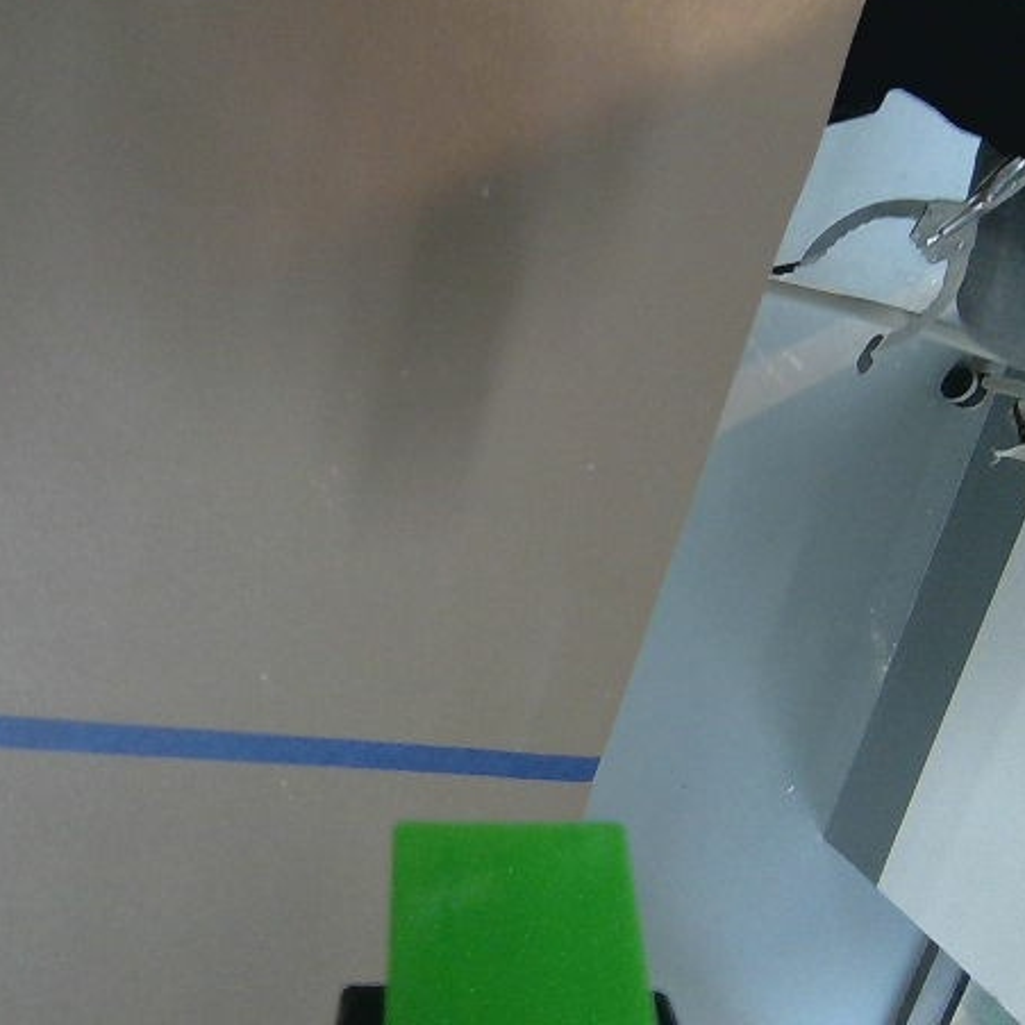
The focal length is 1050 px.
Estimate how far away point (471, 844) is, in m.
0.15
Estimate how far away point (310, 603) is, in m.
0.31
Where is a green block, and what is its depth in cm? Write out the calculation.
Position in the image: (514, 917)
Edge pixels: (392, 923), (639, 923)
Span in the image = 639 - 392 = 247 px
Actual span ≈ 3.3 cm
Depth = focal length × actual span / span in the image = 1050 × 3.3 / 247 = 14.0 cm
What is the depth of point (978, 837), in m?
1.54
